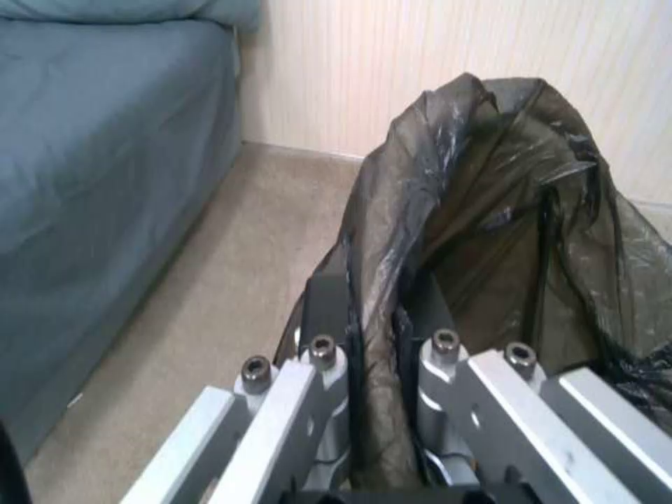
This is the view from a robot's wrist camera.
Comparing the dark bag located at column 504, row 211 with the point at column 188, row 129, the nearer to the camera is the dark bag located at column 504, row 211.
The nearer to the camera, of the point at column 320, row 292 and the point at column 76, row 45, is the point at column 320, row 292.
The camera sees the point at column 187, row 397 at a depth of fifty-eight centimetres.
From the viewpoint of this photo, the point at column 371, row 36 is eighty-three centimetres away.
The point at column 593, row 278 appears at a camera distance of seventeen centimetres.
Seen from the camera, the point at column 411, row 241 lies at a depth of twelve centimetres.
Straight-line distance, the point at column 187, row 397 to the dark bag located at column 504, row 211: fifty-six centimetres.
